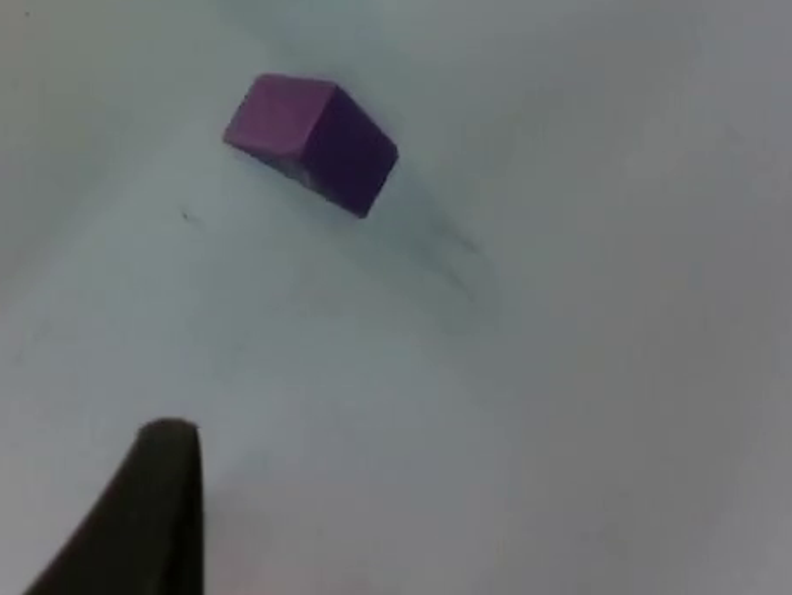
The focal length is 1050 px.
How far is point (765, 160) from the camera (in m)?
0.396
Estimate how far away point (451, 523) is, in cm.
35.6
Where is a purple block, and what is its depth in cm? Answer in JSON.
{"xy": [300, 125], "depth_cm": 36.0}
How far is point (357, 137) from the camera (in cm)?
37.0
